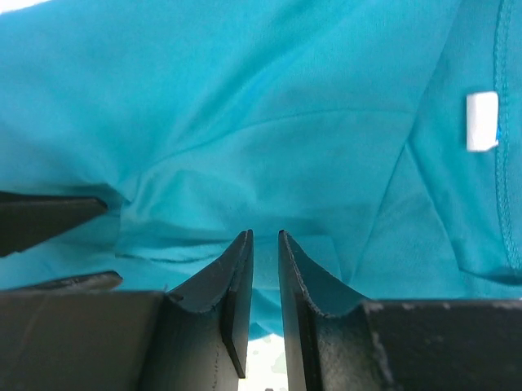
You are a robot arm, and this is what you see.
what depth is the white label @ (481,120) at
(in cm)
14.2 centimetres

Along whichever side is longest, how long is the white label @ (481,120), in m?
0.026 metres

